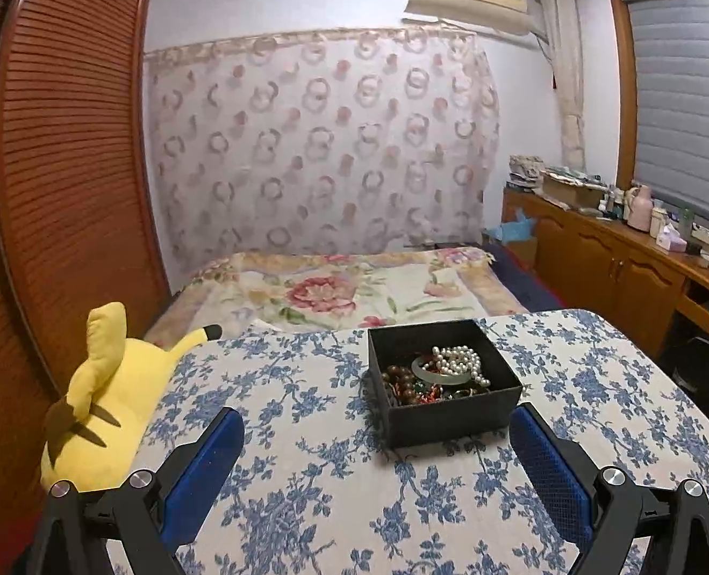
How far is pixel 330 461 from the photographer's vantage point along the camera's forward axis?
0.271 m

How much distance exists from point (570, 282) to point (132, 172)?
7.046ft

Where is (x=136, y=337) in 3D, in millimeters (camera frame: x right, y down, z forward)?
(-766, 155, 964)

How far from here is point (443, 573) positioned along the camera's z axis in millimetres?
163

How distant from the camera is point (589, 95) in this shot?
1.525 m

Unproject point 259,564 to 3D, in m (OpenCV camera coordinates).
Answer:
(-0.077, 0.204, 0.175)

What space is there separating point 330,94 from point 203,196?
103.6cm

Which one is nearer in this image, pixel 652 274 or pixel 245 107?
pixel 652 274

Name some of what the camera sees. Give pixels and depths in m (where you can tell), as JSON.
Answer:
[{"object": "low wooden cabinet", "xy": [620, 267], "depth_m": 1.187}, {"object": "pale green bangle", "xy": [434, 375]}, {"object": "black open box", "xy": [448, 425], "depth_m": 0.272}, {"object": "white pearl strand", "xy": [458, 361]}, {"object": "floral cover", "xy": [335, 288], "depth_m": 1.264}, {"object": "yellow plush toy", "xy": [104, 395], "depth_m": 0.446}]

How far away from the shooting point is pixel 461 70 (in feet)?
5.872

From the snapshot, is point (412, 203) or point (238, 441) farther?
point (412, 203)

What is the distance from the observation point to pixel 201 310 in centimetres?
105.3

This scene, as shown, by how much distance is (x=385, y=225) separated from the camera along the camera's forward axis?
2221 millimetres

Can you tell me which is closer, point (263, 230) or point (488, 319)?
point (488, 319)

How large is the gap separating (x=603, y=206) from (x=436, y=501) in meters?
1.952

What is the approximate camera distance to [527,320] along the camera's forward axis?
0.476 m

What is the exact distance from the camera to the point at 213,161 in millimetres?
1898

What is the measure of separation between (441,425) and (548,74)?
8.908 feet
